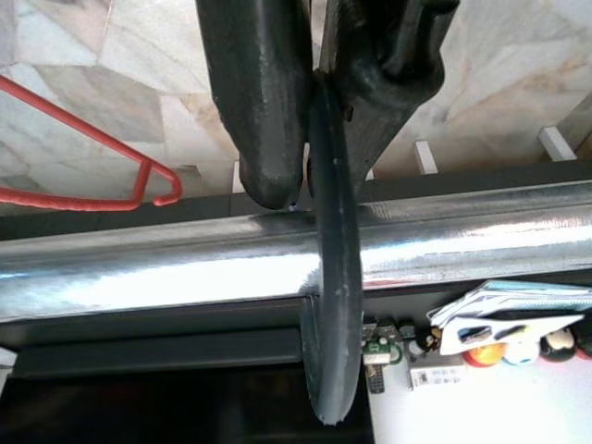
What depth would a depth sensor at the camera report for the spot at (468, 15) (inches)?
34.6
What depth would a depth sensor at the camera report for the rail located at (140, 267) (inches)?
3.9
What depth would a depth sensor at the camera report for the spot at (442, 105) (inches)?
43.4
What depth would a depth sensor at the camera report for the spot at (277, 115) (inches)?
2.5
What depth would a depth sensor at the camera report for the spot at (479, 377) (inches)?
42.7
